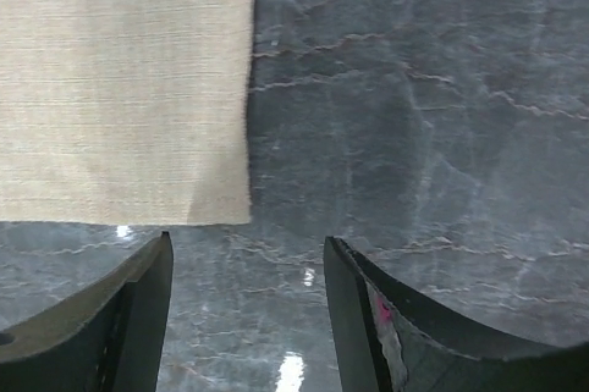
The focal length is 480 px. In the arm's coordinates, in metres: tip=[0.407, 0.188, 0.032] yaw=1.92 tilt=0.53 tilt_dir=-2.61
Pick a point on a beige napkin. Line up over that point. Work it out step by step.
Beige napkin: pixel (58, 31)
Spot straight below the gripper: (253, 224)
Offset right in the picture ≈ -0.060 m
Offset up in the picture ≈ 0.064 m
Picture right, in the arm's axes = (cos(yaw), sin(yaw)) = (cos(1.92), sin(1.92)) = (-0.342, 0.940)
Picture up, in the arm's axes = (-sin(yaw), cos(yaw)) = (-0.940, -0.342)
Move = offset right × picture right + offset up × picture up = -0.060 × (-0.342, 0.940) + 0.064 × (-0.940, -0.342) = (-0.040, -0.078) m
Goal = tip + move = (0.407, 0.188) + (-0.040, -0.078) = (0.367, 0.110) m
Length of the move = √((-0.040)² + (-0.078)²) = 0.088 m
Lined up already (within 0.02 m)? 0.088 ≥ 0.02, so no
